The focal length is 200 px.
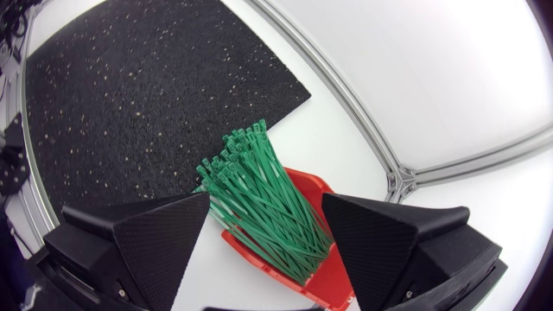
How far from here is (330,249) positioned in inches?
13.07

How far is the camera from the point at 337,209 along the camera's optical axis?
3.40 inches

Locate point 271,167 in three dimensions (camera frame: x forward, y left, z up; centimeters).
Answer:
(27.5, -0.5, -3.0)

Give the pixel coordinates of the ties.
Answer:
[259, 203]

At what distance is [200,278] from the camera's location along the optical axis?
0.267 m

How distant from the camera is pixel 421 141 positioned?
1.332 feet

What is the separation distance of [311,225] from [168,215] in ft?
0.947

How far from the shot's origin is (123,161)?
260 millimetres

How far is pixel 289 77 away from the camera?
0.431 meters

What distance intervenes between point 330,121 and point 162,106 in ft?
1.223

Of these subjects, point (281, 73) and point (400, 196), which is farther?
point (400, 196)

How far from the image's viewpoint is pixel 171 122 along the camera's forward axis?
12.19 inches

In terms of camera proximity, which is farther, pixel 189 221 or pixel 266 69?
pixel 266 69

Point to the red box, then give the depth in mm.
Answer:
(325,268), 305 mm

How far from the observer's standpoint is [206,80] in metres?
0.353

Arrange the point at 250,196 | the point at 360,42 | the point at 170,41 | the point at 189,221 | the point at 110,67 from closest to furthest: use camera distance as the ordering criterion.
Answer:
the point at 189,221 < the point at 250,196 < the point at 110,67 < the point at 170,41 < the point at 360,42

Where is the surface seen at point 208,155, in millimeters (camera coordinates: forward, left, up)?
(321, 101, -17)

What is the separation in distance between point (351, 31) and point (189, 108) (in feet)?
1.328
